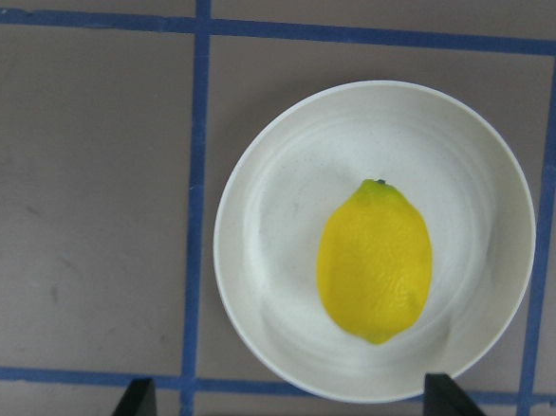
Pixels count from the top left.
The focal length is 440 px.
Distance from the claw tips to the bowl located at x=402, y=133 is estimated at 190 mm.
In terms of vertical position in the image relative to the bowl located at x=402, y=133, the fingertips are further down.
